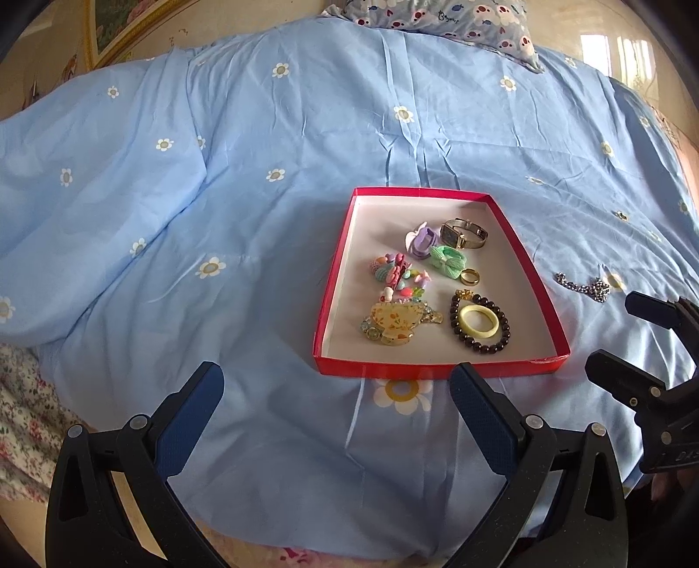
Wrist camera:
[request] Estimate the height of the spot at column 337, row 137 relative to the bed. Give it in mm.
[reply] 61 mm
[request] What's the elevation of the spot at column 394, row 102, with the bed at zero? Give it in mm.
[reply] 130 mm
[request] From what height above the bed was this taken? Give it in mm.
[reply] 214 mm
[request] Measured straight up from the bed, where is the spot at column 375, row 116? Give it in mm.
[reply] 102 mm
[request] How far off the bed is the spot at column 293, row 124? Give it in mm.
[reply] 106 mm
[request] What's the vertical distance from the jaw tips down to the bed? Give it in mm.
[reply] 98 mm
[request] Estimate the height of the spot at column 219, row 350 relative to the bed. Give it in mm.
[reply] 0 mm
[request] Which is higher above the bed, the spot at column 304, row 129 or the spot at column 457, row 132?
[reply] the spot at column 304, row 129
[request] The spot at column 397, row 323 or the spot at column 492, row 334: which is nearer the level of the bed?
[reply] the spot at column 492, row 334
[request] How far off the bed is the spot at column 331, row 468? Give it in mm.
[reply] 0 mm
